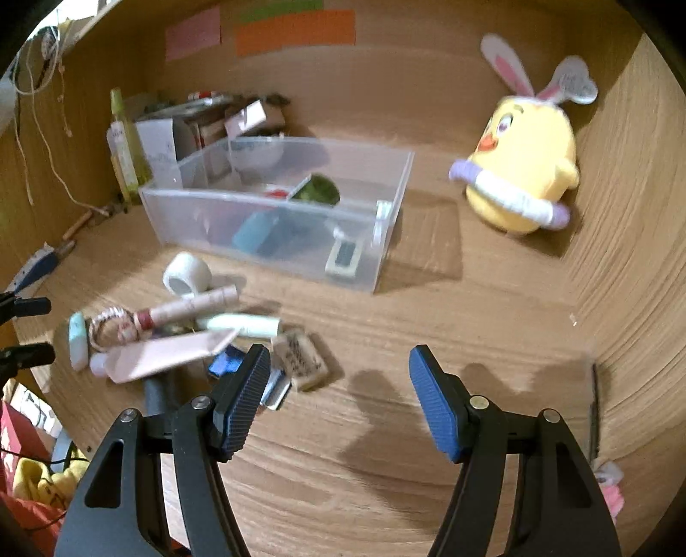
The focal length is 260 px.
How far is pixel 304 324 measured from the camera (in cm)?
19.5

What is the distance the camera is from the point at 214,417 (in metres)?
0.066

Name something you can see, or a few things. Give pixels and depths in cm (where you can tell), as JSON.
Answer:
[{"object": "white tape roll", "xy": [187, 274], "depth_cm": 18.4}, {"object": "dark green jar", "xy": [317, 190], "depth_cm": 24.8}, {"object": "pink tube", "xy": [167, 356], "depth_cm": 12.4}, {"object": "clear plastic bin", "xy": [386, 240]}, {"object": "yellow bunny-eared plush", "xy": [523, 171], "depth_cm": 20.3}]

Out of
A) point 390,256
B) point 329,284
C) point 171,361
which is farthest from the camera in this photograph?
point 390,256

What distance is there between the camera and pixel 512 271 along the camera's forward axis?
0.777ft

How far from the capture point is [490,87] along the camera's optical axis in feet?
0.828

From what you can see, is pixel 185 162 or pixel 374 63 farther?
pixel 374 63

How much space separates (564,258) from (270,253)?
0.348m

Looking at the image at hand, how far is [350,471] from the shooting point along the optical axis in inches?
4.78

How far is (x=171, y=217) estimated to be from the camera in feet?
0.735

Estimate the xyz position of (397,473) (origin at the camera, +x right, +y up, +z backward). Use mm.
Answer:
(33, -107, -120)

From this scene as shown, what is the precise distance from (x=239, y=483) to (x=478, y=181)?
1.044ft

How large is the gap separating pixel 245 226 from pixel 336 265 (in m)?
0.081

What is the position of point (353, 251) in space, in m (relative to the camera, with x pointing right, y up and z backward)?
(0.010, 0.024, -0.187)

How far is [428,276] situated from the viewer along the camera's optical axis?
230 mm

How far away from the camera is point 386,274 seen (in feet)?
0.761

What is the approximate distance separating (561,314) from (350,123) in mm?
388

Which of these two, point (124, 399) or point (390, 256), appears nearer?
point (124, 399)
